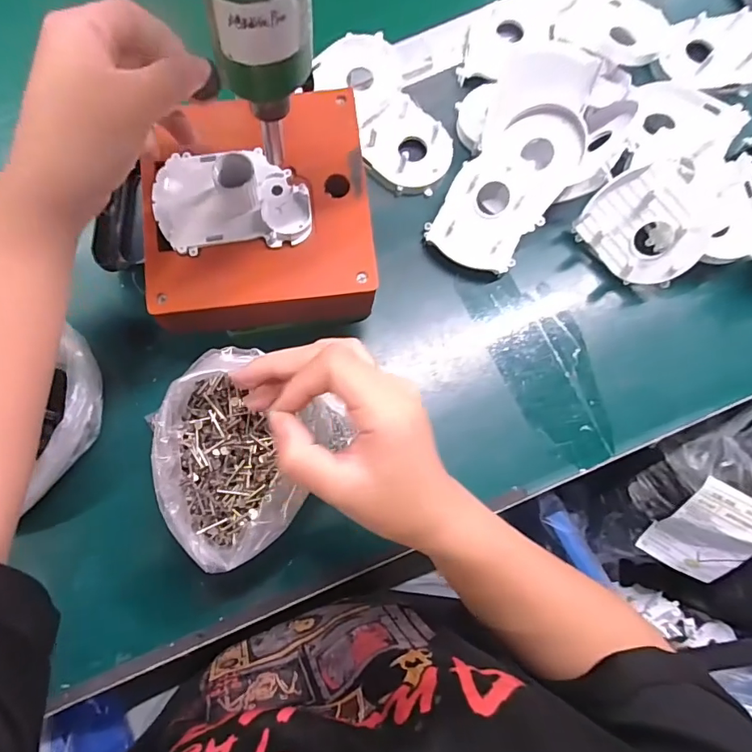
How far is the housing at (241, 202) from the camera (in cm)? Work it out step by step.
Edge pixels: (151, 208), (308, 193)
True size ≈ 10.2 cm
Size in pixels = √((308 - 151)² + (208 - 193)²) = 158 px
Focal length ≈ 480 px
Distance from the camera = focal length × true size / size in pixels = 480 × 10.2 / 158 = 31.0 cm
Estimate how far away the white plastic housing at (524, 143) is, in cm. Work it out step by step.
Edge pixels: (571, 48), (469, 269)
True size ≈ 18.4 cm
Size in pixels = √((571 - 469)² + (269 - 48)²) = 243 px
Distance from the camera = focal length × true size / size in pixels = 480 × 18.4 / 243 = 36.3 cm
